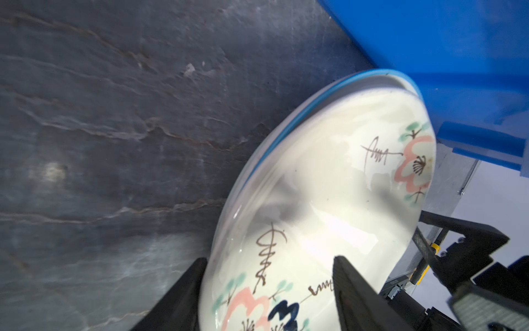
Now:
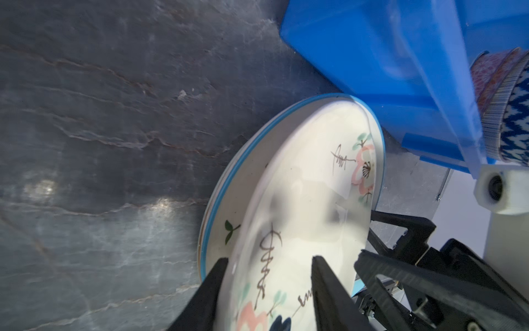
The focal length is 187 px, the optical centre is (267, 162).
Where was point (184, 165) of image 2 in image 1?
[193, 160]
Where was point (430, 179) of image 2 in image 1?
[456, 173]
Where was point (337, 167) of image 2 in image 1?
[373, 162]
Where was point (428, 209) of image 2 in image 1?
[449, 204]
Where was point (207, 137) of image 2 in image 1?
[221, 126]
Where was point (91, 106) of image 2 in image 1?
[69, 83]
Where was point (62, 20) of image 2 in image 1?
out of view
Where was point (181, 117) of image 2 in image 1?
[188, 100]
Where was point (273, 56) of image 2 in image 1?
[304, 21]
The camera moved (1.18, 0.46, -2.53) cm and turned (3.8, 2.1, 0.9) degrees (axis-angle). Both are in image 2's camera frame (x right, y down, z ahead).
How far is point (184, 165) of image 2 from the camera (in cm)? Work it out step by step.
Match in image 1: (193, 160)
Lens distortion: small
Without the rotation = (193, 160) rotated by (-3.8, -2.1, -0.9) degrees = (185, 174)
Shift in y = 174 − 165 = 9 px, too small to triangulate
Depth ≈ 12.6 cm
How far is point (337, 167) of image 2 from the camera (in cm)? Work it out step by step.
Match in image 1: (373, 162)
Lens distortion: small
Without the rotation = (373, 162) rotated by (-3.8, -2.1, -0.9) degrees = (364, 173)
Shift in x = 364 − 337 = 27 px
Pixels from centre = 364 − 267 = 97 px
Depth = (focal length × move right − pixels from centre × move ahead) ÷ shift = (187 × 1.18 − 97 × (-2.53)) ÷ 27 = (220.66 − (-245.41)) ÷ 27 = 466.07 ÷ 27 = 17.3 cm
